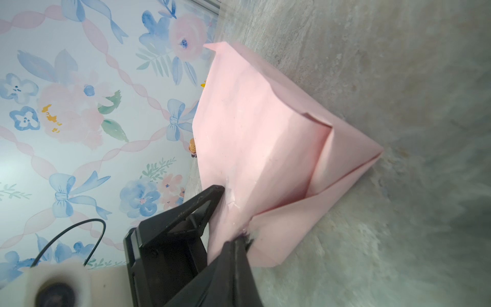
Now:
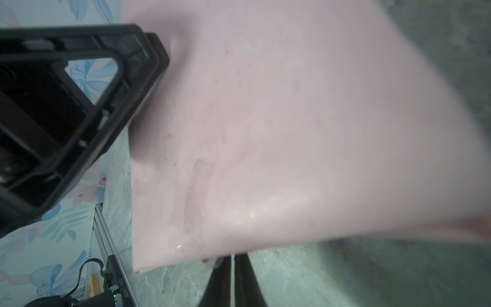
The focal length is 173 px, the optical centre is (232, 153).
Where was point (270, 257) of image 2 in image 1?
[271, 288]
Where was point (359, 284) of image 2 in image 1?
out of view
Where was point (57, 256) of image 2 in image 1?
hidden
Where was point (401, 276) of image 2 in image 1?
out of view
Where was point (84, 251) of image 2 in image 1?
hidden
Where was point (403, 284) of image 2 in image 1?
out of view
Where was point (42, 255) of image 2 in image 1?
hidden
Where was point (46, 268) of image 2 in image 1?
hidden
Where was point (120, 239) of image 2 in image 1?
hidden
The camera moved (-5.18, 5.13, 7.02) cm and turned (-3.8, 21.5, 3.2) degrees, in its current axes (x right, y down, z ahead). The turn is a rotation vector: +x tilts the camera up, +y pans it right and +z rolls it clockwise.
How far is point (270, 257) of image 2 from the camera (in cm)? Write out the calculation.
In image 1: (271, 288)
Lens distortion: small, but non-square pixels can throw off triangulation
Depth by eye: about 12.8 cm
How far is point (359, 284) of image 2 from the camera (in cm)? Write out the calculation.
In image 1: out of view, so can't triangulate
Depth by eye: about 9.2 cm
